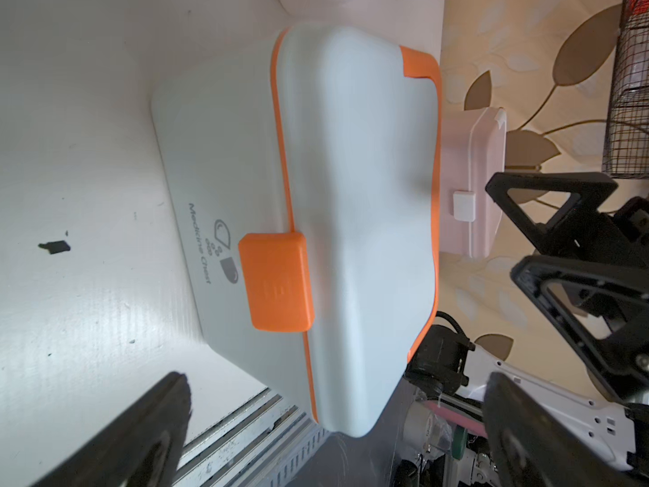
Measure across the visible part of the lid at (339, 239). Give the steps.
True size ≈ 18.9 cm
Endpoints: (330, 428), (350, 28)
Apparent size = sqrt((350 - 330)^2 + (428 - 28)^2) = 400 px
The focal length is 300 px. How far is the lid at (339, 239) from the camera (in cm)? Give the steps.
Distance = focal length * true size / apparent size = 300 * 18.9 / 400 = 14.2 cm
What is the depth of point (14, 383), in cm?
16.2
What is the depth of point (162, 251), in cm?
21.8
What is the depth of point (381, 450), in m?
0.597
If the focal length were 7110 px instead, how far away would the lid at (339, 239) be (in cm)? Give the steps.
Distance = focal length * true size / apparent size = 7110 * 18.9 / 400 = 335.9 cm
